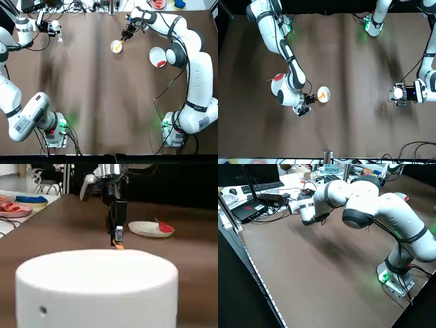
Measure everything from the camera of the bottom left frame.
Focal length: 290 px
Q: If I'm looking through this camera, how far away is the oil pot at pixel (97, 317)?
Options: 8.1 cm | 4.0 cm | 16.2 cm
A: 8.1 cm
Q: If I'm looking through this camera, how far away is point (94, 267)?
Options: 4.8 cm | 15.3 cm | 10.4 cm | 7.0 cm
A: 10.4 cm
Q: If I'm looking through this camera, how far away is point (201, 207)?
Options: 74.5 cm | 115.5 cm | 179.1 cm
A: 179.1 cm
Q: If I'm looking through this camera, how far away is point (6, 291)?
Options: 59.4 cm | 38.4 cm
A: 59.4 cm
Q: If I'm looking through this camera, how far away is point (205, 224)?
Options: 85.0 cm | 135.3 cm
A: 135.3 cm
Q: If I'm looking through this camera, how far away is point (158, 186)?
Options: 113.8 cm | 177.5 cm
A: 177.5 cm
